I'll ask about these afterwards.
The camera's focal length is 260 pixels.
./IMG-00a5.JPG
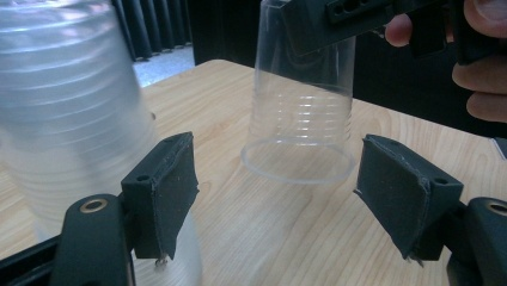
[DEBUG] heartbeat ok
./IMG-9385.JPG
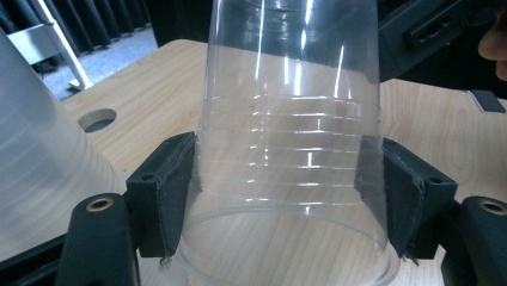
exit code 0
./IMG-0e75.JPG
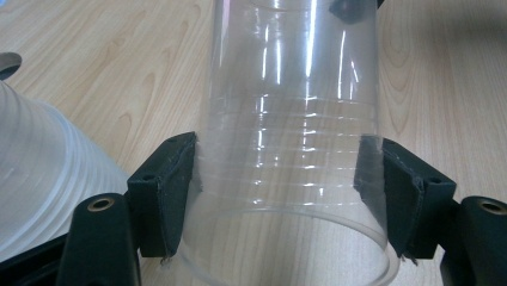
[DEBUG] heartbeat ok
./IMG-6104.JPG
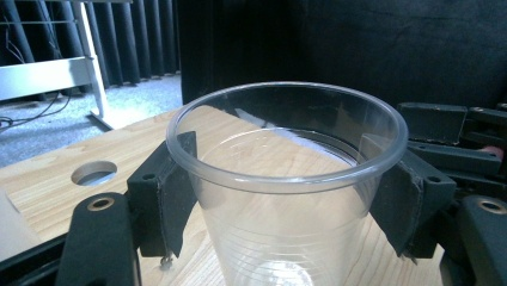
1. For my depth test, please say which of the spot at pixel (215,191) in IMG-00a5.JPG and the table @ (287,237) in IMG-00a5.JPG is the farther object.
spot at pixel (215,191) in IMG-00a5.JPG
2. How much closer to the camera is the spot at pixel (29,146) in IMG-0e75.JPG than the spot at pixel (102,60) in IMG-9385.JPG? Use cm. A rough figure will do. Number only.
178
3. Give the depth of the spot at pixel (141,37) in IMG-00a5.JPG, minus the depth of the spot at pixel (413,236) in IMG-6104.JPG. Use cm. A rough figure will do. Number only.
202
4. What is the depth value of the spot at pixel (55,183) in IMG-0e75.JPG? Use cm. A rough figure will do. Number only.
9
